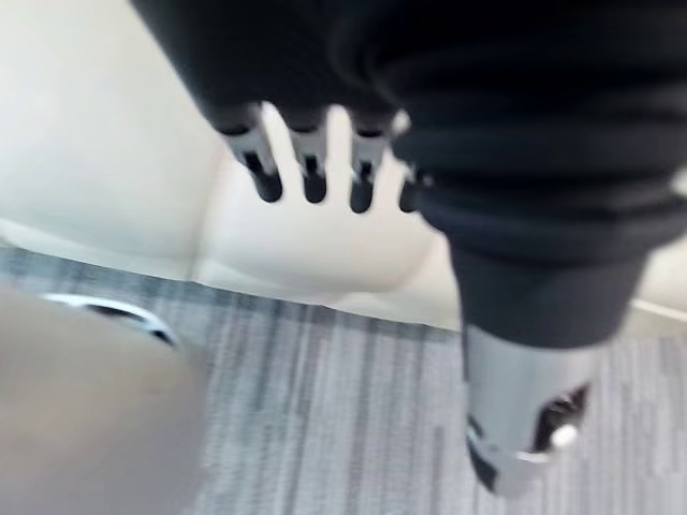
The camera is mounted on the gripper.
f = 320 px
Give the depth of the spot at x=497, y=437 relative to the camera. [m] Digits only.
0.062
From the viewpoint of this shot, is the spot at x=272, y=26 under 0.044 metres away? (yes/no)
No.
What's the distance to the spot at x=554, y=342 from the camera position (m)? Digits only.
0.062
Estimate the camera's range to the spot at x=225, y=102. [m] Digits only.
0.082
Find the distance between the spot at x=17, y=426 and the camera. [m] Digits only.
0.123
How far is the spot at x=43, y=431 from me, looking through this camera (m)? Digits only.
0.131
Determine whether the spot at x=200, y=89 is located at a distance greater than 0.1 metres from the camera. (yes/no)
No.
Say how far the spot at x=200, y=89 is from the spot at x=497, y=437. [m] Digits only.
0.100
